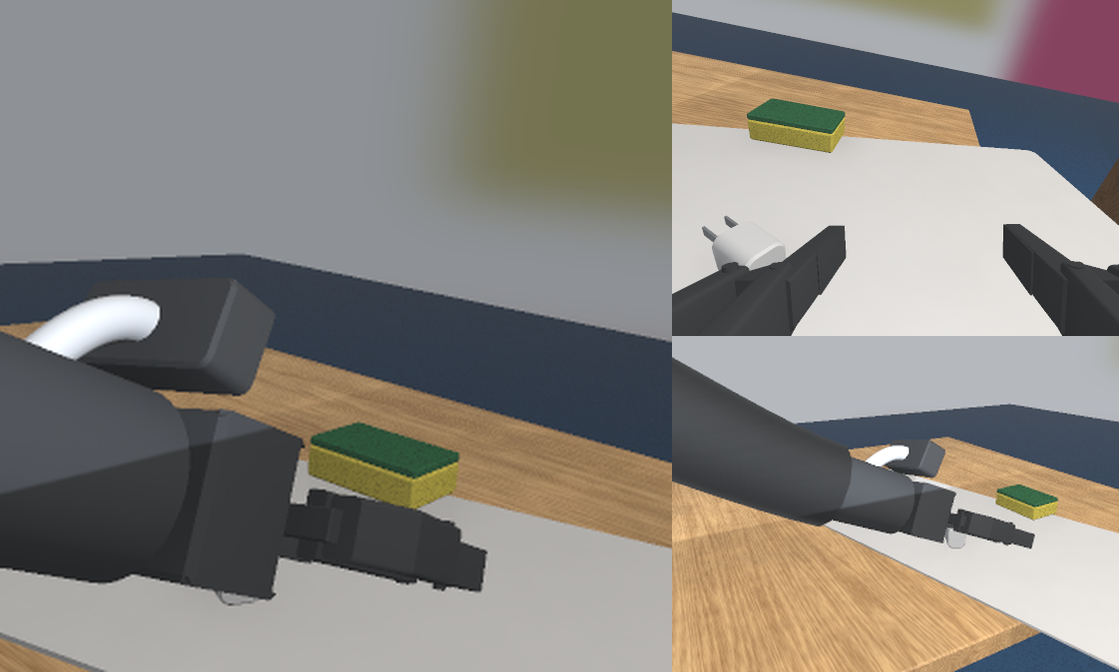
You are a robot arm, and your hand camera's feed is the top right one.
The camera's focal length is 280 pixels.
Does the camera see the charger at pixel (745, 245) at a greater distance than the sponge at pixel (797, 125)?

no

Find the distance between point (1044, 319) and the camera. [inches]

6.7 in

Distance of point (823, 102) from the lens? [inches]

17.8 in

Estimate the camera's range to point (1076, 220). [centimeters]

26.8 cm

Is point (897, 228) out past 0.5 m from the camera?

no

